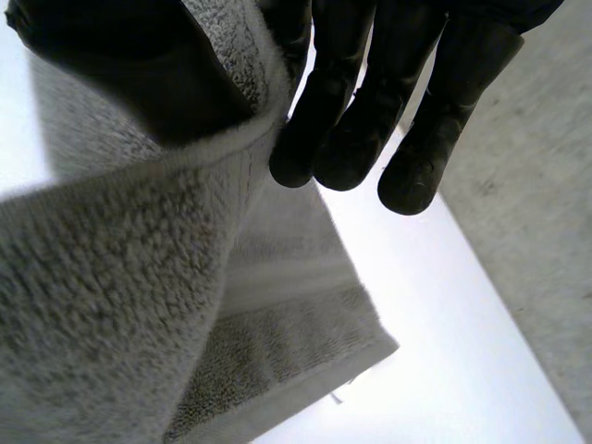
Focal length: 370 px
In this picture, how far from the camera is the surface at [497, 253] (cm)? 57.5
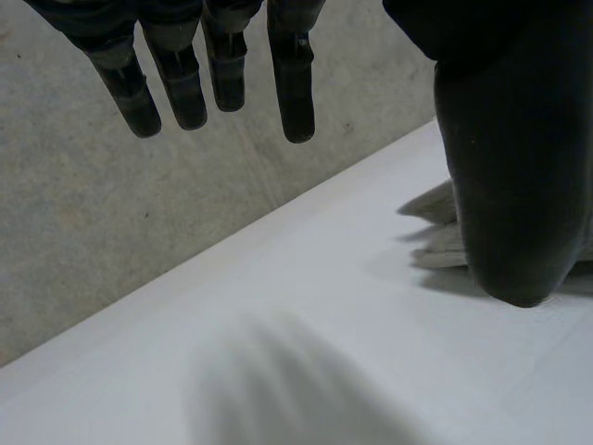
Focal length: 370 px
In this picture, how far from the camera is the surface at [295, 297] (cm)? 37.2
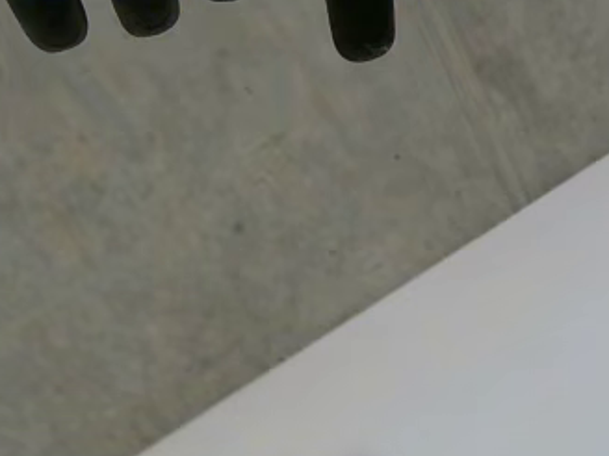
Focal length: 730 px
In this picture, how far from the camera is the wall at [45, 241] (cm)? 48.6
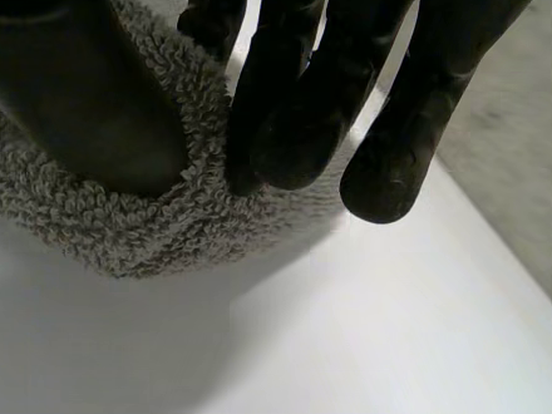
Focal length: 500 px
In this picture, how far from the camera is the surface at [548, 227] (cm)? 57.7
